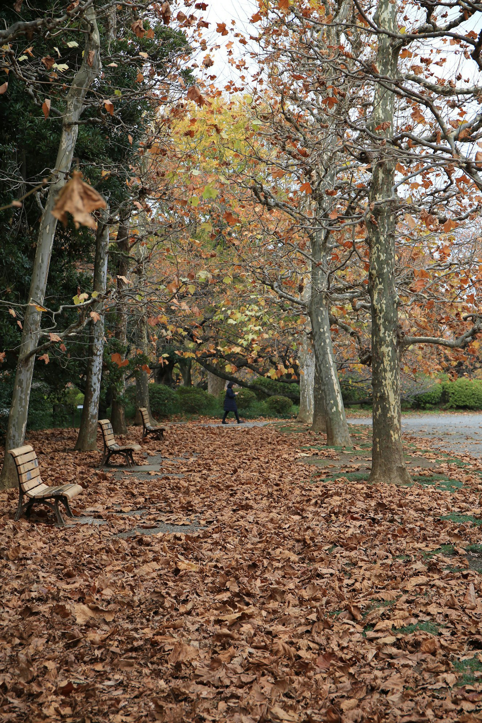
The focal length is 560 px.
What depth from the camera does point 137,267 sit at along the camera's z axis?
14.1m

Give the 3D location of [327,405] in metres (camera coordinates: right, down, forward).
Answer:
(2.26, 1.14, 14.51)

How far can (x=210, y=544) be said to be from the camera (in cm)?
597

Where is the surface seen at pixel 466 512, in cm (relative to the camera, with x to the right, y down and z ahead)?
(277, 185, 685)

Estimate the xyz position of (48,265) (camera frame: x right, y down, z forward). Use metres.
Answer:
(-3.08, -1.53, 8.91)

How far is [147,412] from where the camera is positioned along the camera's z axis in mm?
17047

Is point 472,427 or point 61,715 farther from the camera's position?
point 472,427

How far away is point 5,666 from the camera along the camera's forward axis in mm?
3523

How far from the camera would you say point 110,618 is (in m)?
4.21

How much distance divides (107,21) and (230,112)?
10.3 meters

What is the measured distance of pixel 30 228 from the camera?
12211mm

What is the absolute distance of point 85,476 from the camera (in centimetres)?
987

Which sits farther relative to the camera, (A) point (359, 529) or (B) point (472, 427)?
(B) point (472, 427)

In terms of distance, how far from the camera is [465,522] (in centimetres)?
635

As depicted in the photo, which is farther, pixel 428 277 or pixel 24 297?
pixel 24 297

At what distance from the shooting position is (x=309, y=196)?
15797mm

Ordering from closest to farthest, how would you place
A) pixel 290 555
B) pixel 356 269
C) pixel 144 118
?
pixel 290 555 < pixel 144 118 < pixel 356 269

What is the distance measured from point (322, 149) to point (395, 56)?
1796 millimetres

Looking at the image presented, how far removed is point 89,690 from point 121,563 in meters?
2.09

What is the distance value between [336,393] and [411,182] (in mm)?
5575

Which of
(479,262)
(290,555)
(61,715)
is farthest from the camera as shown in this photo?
(479,262)

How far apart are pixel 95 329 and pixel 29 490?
21.6 ft

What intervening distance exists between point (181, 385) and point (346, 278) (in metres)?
23.2
